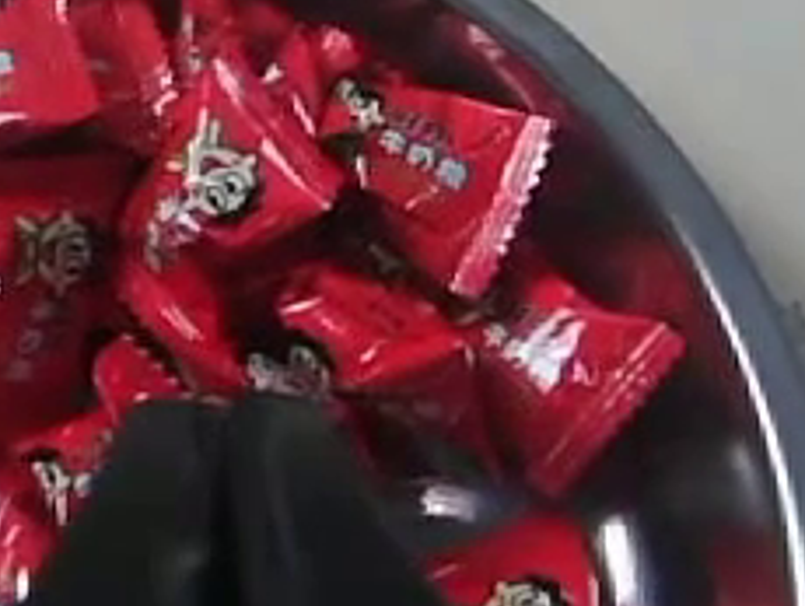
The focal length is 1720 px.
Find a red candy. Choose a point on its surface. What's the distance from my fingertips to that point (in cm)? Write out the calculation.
Where the fingertips would meet: at (223, 518), depth ≈ 12.0 cm
Red candy: at (568, 369), depth ≈ 25.3 cm
Forward = object depth - fingertip depth = 25.3 - 12.0 = 13.3 cm
Right of the fingertips ≈ 5.0 cm
Down from the fingertips ≈ 1.3 cm
Total distance = √(forward² + right² + down²) = √(13.3² + 5.0² + 1.3²) = 14.3 cm
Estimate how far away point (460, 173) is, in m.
0.26
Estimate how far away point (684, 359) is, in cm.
24.8
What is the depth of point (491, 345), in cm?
25.9
